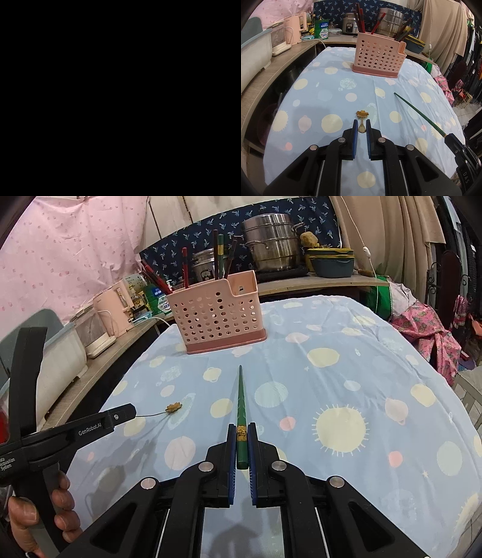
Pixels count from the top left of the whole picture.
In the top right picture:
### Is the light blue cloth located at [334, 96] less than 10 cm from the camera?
Nope.

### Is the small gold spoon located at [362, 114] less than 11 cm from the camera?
Nope.

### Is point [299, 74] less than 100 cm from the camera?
Yep.

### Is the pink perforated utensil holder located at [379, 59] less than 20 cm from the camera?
Nope.

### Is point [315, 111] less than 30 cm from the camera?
Yep.

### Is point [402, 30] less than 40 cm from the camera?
Yep.

